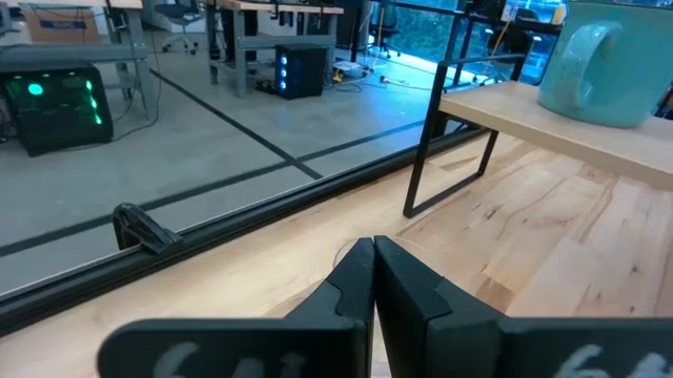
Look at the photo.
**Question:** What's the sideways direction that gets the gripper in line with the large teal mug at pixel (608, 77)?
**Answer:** right

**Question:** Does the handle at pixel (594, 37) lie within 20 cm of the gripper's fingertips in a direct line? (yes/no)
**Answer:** No

